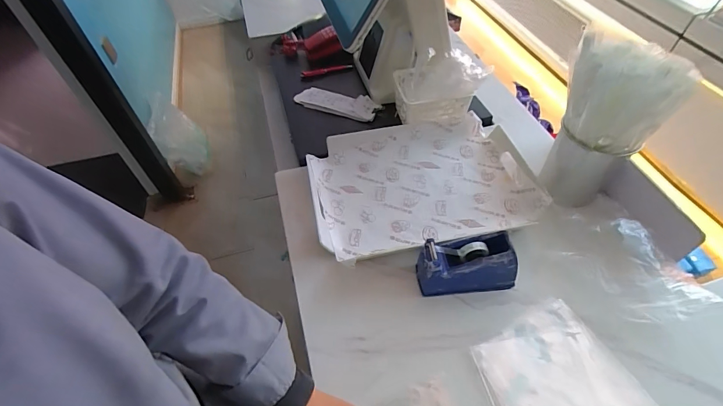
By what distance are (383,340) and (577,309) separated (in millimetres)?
279

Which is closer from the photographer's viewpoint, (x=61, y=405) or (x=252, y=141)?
(x=61, y=405)

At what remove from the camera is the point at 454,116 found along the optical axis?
0.71 meters

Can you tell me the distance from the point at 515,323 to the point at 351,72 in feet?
2.07

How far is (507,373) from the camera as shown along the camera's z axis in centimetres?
47.4

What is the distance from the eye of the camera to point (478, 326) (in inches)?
20.03

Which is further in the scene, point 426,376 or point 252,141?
point 252,141

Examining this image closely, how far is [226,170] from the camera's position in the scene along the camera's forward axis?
1.94 meters

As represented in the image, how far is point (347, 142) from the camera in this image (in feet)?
2.31

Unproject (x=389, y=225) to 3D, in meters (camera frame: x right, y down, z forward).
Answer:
(0.048, 0.038, 0.617)

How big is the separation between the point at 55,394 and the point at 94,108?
5.280ft

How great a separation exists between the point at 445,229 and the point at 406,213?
0.236ft

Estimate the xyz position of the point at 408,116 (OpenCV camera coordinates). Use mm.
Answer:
(91, -169, 708)

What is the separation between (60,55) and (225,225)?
2.831 ft

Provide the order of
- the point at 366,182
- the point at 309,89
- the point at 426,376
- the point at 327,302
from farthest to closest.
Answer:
1. the point at 309,89
2. the point at 366,182
3. the point at 327,302
4. the point at 426,376

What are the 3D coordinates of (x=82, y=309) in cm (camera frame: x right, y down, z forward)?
(-16.3, 6.2, 21.3)

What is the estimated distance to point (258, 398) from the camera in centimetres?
37.9

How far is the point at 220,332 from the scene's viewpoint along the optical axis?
37.3cm

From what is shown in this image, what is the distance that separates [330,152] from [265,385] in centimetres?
43.7

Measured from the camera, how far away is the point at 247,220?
172.2 cm

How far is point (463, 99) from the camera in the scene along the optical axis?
2.251 feet

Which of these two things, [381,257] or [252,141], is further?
[252,141]

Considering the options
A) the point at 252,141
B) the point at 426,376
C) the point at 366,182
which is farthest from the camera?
the point at 252,141
